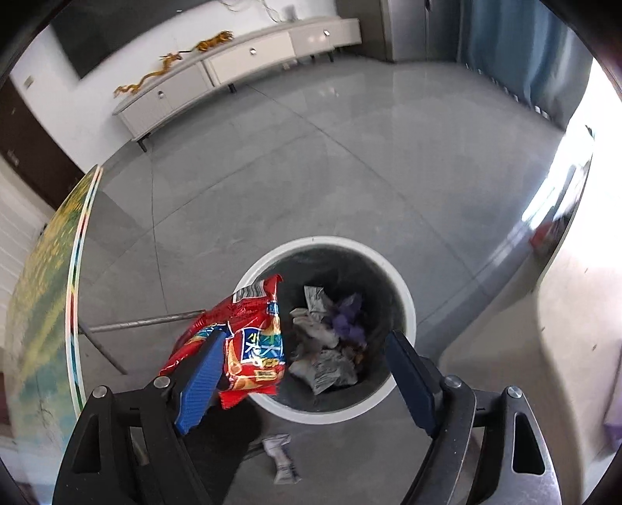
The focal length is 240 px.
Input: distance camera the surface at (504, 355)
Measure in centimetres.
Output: Around 18.9 centimetres.
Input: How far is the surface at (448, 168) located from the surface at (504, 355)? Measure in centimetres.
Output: Around 73.3 centimetres.
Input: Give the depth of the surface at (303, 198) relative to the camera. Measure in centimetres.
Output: Around 72.0 centimetres.
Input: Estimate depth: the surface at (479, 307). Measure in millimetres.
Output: Around 492 millimetres.
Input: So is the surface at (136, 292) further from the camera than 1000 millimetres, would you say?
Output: No.
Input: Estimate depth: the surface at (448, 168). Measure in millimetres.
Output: Around 685 millimetres.
